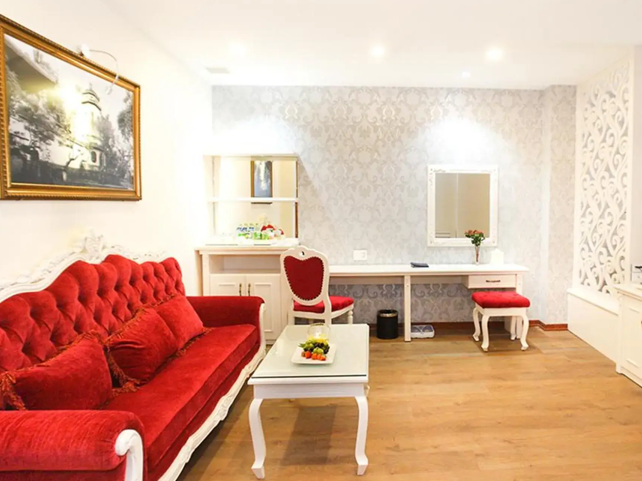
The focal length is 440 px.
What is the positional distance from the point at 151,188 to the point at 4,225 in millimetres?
1451

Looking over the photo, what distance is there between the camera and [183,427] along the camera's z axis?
7.50 ft

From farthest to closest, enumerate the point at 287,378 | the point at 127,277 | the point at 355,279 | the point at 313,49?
the point at 355,279
the point at 313,49
the point at 127,277
the point at 287,378

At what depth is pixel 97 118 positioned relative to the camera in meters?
3.10

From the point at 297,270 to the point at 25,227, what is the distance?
6.65 ft

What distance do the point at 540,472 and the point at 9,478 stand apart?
93.0 inches

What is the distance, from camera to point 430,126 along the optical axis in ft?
16.2

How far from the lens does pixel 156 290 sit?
3.43m

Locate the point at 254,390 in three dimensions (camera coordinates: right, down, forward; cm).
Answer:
(-33, 81, 242)

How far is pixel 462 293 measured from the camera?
499 centimetres

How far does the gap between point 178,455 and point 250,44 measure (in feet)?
10.2

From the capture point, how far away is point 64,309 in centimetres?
255

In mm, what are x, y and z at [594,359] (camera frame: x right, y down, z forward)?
(2566, 1113, 3739)

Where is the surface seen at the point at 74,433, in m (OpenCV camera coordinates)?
(-0.85, 0.69, 1.70)

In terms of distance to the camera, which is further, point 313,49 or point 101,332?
point 313,49

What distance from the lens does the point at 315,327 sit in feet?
10.5

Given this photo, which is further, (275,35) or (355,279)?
(355,279)

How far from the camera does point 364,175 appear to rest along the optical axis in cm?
502

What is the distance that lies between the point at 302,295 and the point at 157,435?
2.16 metres

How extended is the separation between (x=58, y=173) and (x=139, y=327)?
0.98 metres

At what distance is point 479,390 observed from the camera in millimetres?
3277

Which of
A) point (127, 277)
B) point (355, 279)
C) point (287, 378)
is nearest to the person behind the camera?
point (287, 378)

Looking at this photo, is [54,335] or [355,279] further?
[355,279]
